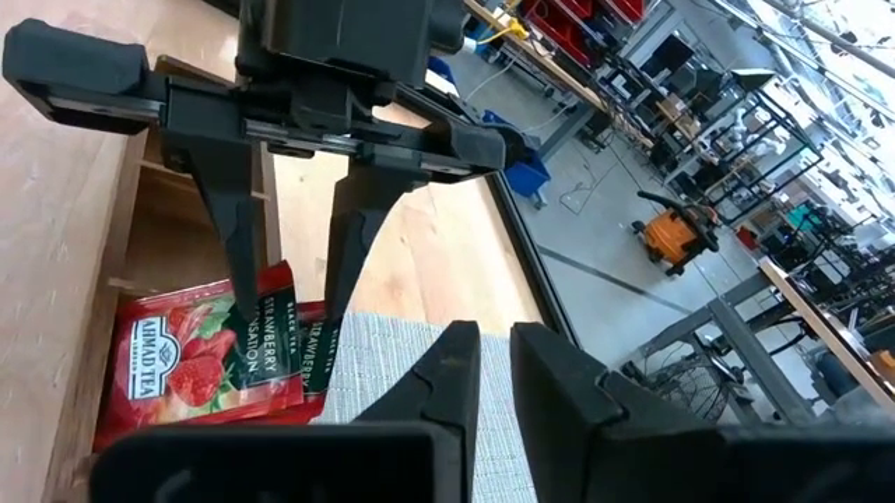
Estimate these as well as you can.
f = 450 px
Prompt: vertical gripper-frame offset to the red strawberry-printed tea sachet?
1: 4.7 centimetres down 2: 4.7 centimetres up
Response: 1

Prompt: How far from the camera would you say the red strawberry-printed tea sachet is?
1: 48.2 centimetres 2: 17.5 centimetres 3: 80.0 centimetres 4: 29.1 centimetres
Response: 2

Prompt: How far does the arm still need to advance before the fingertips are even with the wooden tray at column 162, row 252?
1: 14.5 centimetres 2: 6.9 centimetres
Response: 1

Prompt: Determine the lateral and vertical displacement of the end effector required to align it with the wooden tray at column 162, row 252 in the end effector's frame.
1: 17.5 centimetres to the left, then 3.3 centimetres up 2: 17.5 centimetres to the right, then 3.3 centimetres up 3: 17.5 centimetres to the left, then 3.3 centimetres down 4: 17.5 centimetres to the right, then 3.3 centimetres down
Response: 3

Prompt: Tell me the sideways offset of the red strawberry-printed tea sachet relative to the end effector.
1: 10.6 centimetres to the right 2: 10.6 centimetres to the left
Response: 2

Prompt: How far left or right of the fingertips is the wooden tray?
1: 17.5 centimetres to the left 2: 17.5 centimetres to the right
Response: 1

